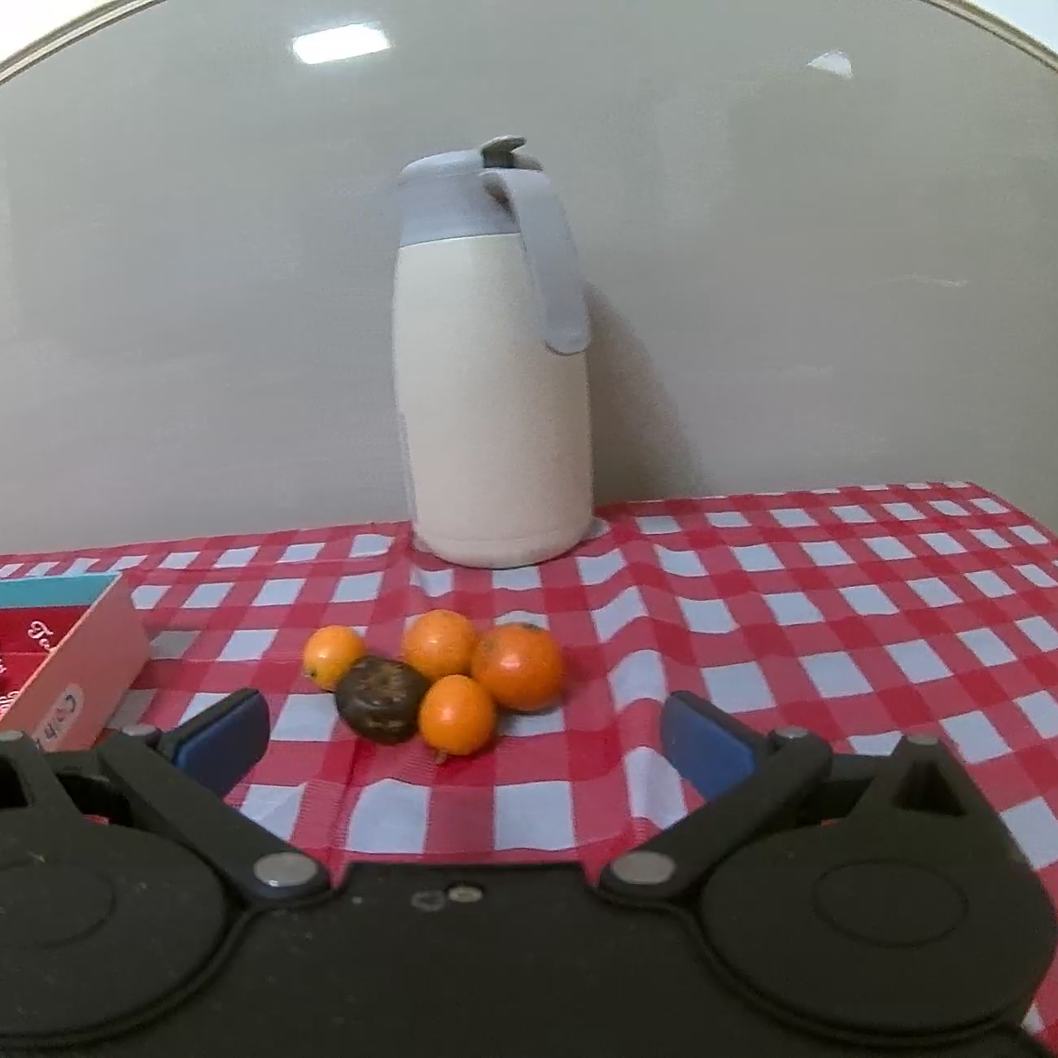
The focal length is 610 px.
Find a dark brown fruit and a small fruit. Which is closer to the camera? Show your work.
Dark brown fruit: pixel (380, 696), depth: about 25.4 cm
Small fruit: pixel (334, 648), depth: about 28.5 cm
Compare the depths: 25.4 < 28.5
Answer: dark brown fruit
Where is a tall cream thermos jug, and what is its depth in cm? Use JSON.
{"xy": [488, 306], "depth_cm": 32.2}
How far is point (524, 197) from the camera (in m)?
0.271
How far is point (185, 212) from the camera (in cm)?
42.3
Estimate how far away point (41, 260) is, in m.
0.436
